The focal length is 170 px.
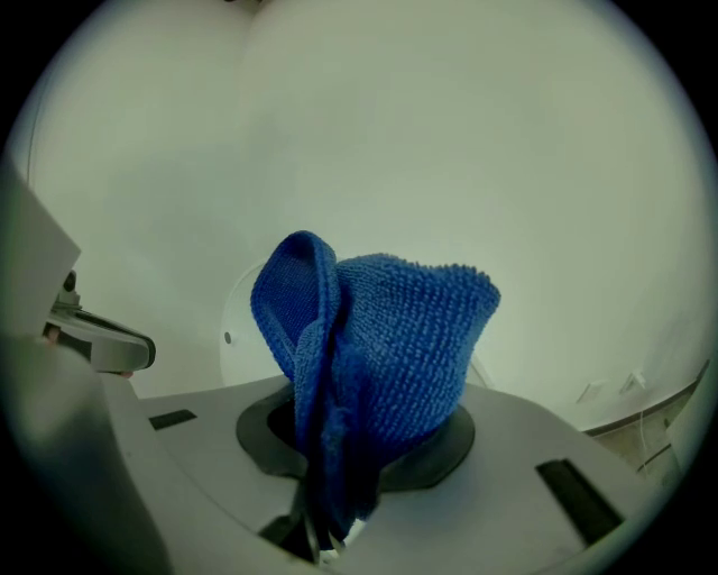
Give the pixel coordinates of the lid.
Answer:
(239, 328)

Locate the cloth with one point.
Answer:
(383,348)

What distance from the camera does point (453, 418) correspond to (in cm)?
4.1

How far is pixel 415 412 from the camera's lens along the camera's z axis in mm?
43

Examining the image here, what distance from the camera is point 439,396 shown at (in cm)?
4.3
